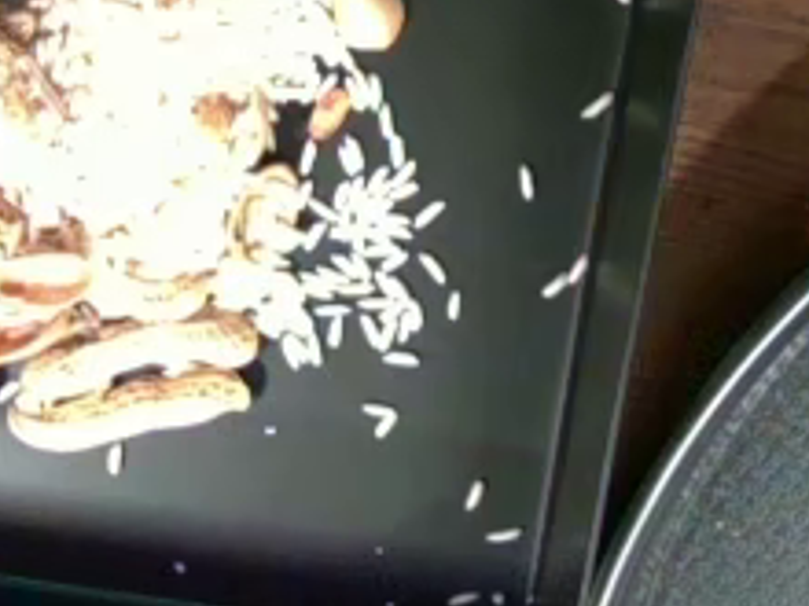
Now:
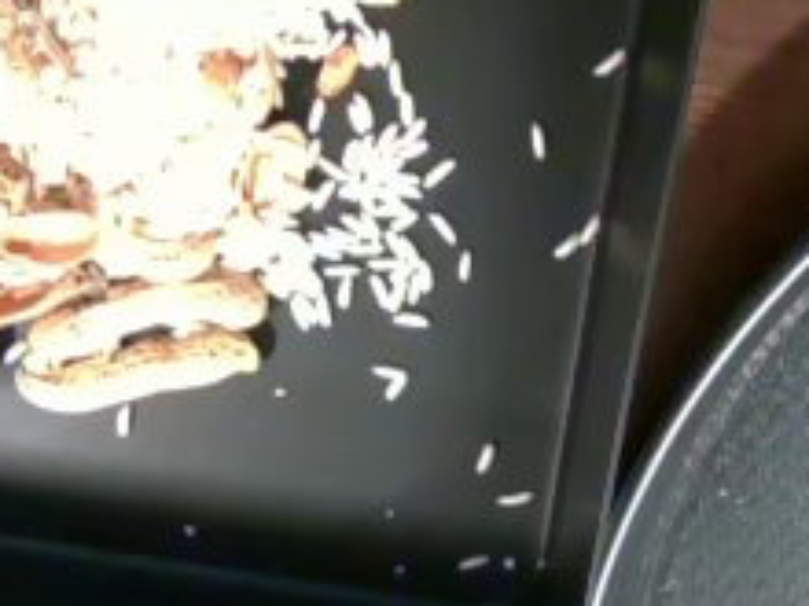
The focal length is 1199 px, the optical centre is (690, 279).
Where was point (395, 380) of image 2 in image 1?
[384, 418]
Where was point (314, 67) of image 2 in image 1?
[306, 111]
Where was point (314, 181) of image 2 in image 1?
[305, 222]
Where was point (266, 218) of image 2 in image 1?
[258, 259]
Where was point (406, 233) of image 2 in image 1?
[396, 273]
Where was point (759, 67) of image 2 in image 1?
[744, 109]
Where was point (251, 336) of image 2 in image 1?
[242, 375]
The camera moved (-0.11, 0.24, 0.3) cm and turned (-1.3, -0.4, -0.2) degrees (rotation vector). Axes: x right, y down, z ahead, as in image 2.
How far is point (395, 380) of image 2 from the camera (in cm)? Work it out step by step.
Same point in image 1: (384, 418)
Lens distortion: small
Corrected for the turn = (384, 418) rotated by (1.3, 0.4, 0.2) degrees = (393, 389)
Shift in y = 389 - 380 = 9 px, too small to triangulate
Estimated depth ≈ 24.5 cm
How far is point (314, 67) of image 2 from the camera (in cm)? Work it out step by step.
Same point in image 1: (306, 111)
Lens distortion: small
Corrected for the turn = (306, 111) rotated by (1.3, 0.4, 0.2) degrees = (315, 82)
Shift in y = 82 - 67 = 15 px
Pixels from centre = 82 - 279 = -197 px
Depth = (focal length × move down - pixels from centre × move ahead) / shift = (1199 × 0.24 - (-197) × 0.3) / 15 = (287.76 - (-59.1)) / 15 = 346.86 / 15 = 23.1 cm
